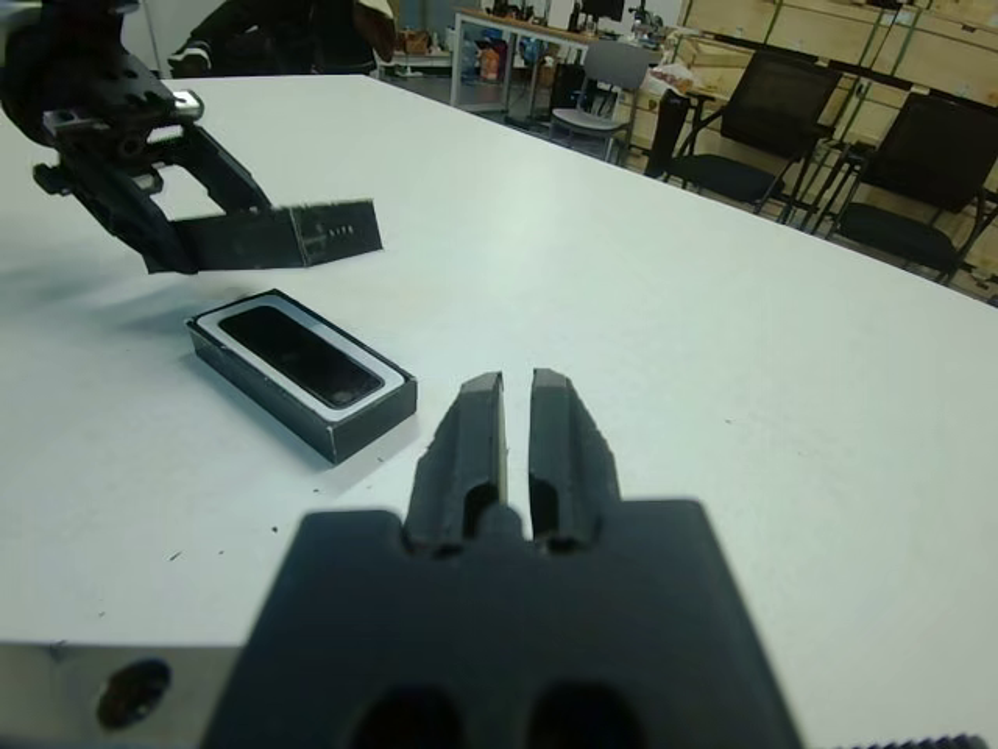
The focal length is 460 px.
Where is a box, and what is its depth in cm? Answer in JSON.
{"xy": [323, 383], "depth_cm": 20.4}
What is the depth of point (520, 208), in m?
0.47
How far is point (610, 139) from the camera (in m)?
2.45
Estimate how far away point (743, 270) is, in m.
0.43
